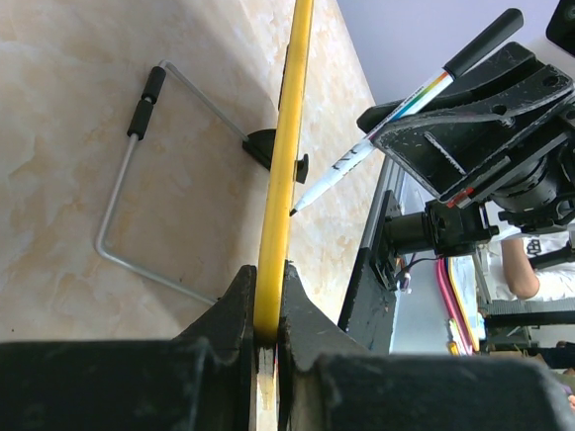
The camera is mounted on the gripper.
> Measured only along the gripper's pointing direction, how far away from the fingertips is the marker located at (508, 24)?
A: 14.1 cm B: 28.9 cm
A
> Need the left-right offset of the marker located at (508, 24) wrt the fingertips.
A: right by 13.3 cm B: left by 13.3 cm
A
